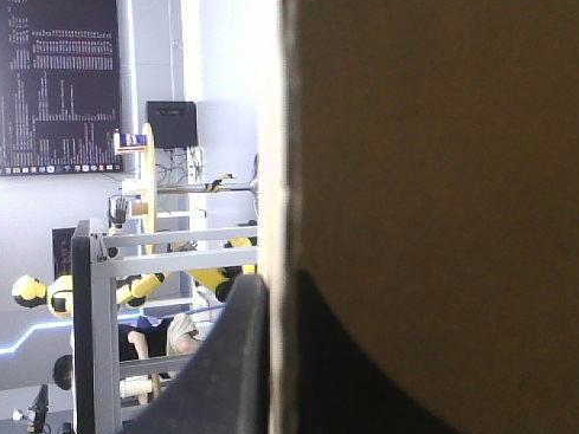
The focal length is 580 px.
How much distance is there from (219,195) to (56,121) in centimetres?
162.6

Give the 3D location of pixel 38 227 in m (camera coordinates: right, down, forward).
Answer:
(-2.202, 0.092, 5.123)

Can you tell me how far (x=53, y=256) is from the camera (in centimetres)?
513.4

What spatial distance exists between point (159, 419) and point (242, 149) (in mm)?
4910

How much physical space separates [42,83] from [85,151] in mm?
724

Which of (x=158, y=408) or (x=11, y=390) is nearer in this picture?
(x=158, y=408)

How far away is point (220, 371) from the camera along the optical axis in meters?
0.08

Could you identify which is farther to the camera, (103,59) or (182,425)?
(103,59)

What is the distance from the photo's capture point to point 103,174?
17.411 feet

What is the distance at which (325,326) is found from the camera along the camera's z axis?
0.310 feet

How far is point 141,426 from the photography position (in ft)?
0.23

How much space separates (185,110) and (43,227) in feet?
5.41

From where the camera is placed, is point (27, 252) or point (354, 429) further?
point (27, 252)

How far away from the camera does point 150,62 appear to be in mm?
5440

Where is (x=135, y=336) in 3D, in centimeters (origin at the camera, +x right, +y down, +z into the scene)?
(-117.1, 90.3, 453.5)

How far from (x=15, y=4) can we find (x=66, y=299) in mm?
3179

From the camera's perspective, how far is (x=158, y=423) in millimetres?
71

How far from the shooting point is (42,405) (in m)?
3.08

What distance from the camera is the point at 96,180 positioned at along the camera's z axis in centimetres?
528.0

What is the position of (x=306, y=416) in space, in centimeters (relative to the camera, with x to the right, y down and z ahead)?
(0.2, 2.4, 7.3)

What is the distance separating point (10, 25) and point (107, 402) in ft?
13.86
